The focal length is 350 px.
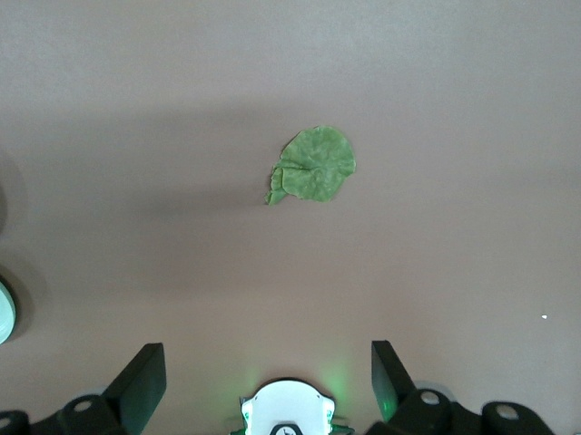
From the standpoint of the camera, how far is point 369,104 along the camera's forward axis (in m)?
0.48

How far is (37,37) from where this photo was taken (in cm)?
45.0

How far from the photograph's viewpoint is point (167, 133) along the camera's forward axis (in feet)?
1.64

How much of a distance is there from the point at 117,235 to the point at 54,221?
10.0cm

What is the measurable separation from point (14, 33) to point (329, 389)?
2.516ft

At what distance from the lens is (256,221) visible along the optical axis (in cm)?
55.5

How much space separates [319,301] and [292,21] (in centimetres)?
43.5

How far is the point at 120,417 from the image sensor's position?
11.2 centimetres

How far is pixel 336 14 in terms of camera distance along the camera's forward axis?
0.44 meters

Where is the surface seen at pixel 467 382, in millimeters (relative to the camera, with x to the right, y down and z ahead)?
(350, 330, 700)

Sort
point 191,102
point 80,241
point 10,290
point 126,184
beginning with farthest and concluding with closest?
point 10,290 → point 80,241 → point 126,184 → point 191,102

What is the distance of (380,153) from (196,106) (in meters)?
0.27

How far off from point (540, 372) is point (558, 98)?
53.0 cm

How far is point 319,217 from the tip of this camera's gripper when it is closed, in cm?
39.8

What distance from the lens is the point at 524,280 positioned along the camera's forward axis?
60.3 centimetres

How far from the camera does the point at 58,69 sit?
0.47 m

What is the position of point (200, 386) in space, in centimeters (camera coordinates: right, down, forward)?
(-18.6, 33.7, 70.0)

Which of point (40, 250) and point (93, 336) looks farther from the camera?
point (93, 336)

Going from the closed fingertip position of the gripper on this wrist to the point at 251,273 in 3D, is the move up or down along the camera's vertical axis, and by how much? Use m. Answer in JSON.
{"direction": "down", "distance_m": 0.032}

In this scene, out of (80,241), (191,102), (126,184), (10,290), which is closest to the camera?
(191,102)

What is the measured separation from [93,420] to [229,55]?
1.488 feet

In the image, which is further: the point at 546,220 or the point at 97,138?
the point at 546,220

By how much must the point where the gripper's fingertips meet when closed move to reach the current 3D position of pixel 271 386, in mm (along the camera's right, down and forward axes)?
(-30, 268, 519)

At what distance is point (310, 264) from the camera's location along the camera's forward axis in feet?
1.92

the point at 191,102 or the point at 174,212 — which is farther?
the point at 174,212

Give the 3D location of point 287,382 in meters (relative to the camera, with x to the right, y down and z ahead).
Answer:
(-0.011, 0.321, 0.683)

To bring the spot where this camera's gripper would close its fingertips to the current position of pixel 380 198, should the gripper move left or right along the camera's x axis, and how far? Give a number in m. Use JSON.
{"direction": "right", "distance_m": 0.146}
